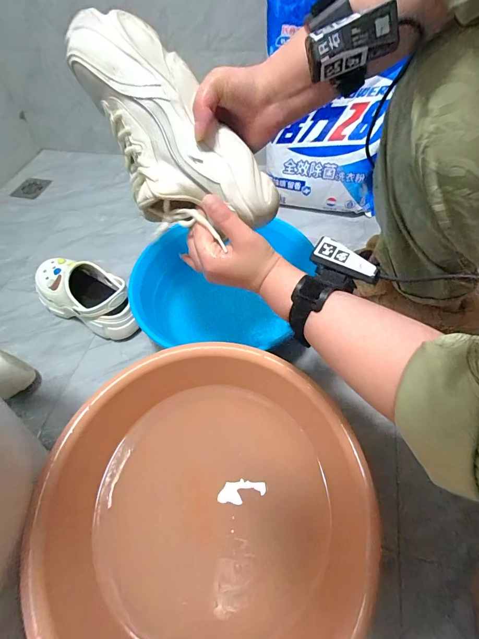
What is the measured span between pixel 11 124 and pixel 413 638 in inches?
61.44

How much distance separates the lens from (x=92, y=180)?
0.992 m

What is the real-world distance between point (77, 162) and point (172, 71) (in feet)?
3.208

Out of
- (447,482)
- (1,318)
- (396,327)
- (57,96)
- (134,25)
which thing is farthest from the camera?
(57,96)

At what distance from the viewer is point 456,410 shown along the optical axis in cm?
19.1

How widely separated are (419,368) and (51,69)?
47.09 inches

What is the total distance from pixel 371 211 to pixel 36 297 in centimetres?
86.4

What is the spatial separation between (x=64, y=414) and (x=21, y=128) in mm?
1027

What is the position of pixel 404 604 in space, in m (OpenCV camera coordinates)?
(0.234, 0.404, 0.428)

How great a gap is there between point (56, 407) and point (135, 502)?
0.751 feet

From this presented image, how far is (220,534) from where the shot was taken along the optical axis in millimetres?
487

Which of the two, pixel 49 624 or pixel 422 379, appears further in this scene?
pixel 49 624

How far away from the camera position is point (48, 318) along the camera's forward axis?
680mm

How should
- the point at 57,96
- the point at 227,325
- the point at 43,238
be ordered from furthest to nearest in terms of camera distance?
the point at 57,96
the point at 43,238
the point at 227,325

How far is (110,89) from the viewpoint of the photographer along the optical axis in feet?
0.981

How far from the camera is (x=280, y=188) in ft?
2.591

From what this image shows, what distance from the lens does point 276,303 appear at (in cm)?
32.0

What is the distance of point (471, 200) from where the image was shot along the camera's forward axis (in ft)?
1.023

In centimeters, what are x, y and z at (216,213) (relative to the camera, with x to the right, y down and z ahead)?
(-2.3, -10.6, 30.4)

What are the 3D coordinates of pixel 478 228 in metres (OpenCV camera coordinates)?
(0.260, -0.099, 0.329)

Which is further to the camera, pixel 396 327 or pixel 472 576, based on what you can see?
pixel 472 576

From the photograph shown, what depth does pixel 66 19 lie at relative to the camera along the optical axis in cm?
72.4

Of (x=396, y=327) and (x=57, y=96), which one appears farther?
(x=57, y=96)
